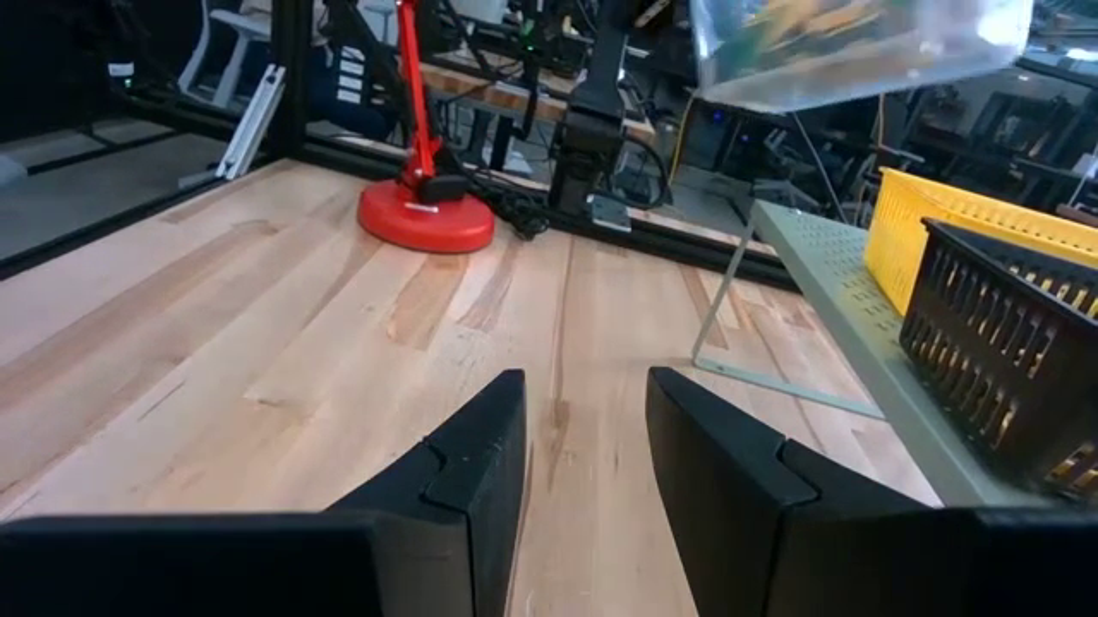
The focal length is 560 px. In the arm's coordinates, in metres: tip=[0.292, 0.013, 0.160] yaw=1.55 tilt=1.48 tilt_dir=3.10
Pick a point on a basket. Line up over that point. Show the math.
Basket: pixel (1001, 326)
Where the gripper would land: below the picture
Error right in the picture ≈ 0.131 m
Error up in the picture ≈ 0.060 m
Picture right, in the arm's axes = (cos(yaw), sin(yaw)) = (cos(1.55), sin(1.55)) = (0.021, 1.000)
Picture up, in the arm's axes = (-sin(yaw), cos(yaw)) = (-1.000, 0.021)
Move = error right · picture right + error up · picture up = 0.131 · (0.021, 1.000) + 0.060 · (-1.000, 0.021) = (-0.057, 0.132) m
Goal = tip + move = (0.292, 0.013) + (-0.057, 0.132) = (0.235, 0.145) m
Distance to move = √((-0.057)² + 0.132²) = 0.144 m
Lined up already (within 0.02 m)? 0.144 ≥ 0.02, so no
